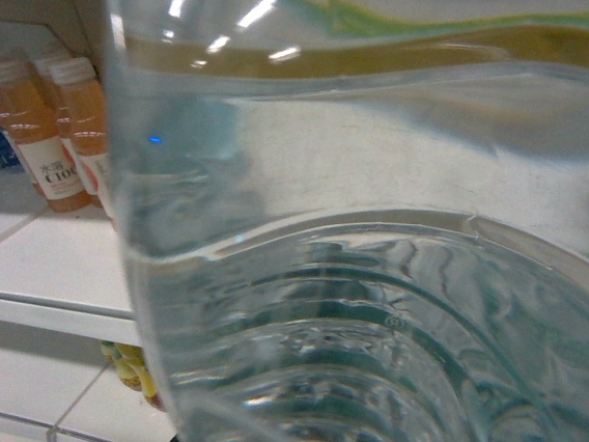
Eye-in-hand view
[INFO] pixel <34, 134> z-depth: 22.5in
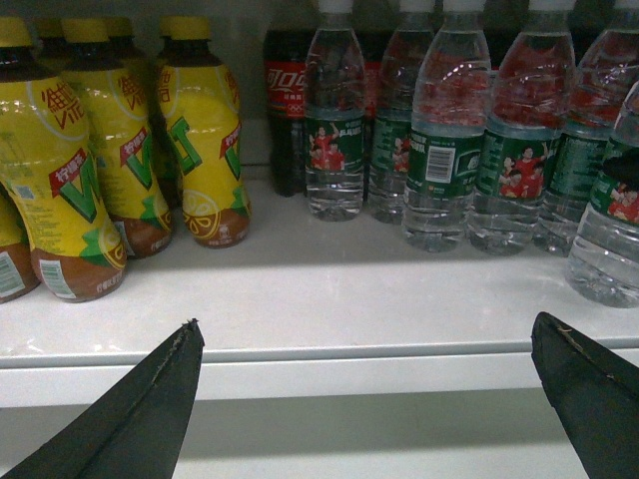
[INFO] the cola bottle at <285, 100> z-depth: 17.1in
